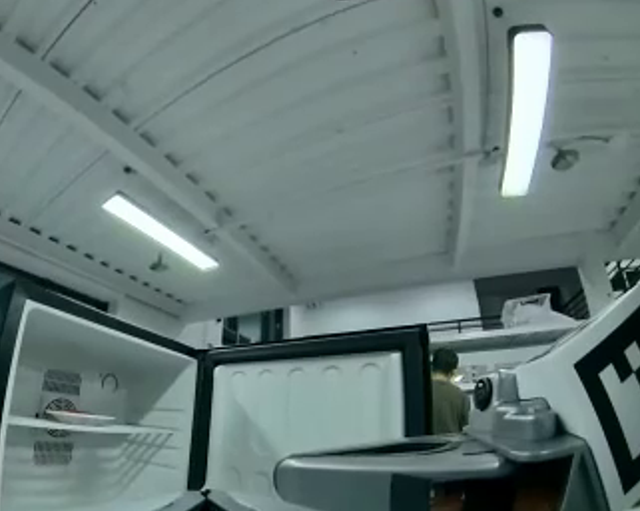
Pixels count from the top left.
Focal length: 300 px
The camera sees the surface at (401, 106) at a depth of 2.0 meters.
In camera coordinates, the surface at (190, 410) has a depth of 0.5 meters.
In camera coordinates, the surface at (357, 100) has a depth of 1.9 meters.
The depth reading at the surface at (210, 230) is 2.8 meters.
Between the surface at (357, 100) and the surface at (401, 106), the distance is 0.3 meters.
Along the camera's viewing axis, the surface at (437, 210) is 2.9 meters out.
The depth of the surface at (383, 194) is 2.7 meters.
